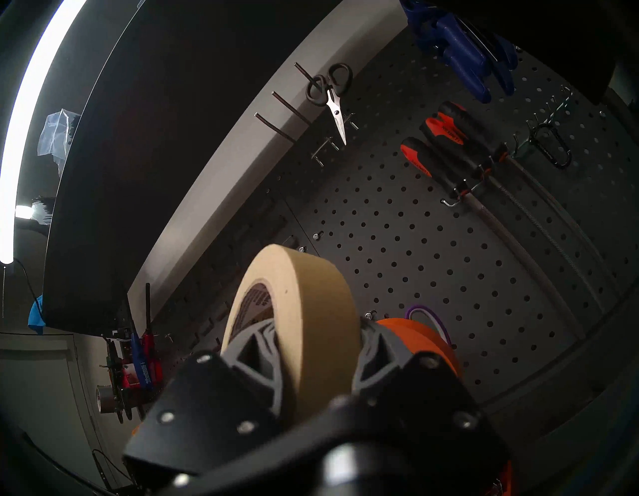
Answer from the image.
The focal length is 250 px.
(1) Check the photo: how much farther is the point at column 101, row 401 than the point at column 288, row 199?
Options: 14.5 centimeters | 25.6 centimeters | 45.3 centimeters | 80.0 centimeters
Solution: 14.5 centimeters
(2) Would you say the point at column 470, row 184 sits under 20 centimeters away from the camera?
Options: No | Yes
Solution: No
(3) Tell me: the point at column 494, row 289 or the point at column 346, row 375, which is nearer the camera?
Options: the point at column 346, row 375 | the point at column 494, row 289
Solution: the point at column 346, row 375
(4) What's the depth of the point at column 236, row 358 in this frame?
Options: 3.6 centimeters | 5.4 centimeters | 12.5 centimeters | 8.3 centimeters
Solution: 8.3 centimeters
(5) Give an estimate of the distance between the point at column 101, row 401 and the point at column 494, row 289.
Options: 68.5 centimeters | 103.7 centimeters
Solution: 103.7 centimeters
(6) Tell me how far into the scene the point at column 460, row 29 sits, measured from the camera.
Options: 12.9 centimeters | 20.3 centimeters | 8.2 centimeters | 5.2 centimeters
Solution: 20.3 centimeters
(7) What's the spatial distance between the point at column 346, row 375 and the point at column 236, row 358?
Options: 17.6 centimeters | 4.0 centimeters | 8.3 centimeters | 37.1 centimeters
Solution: 4.0 centimeters
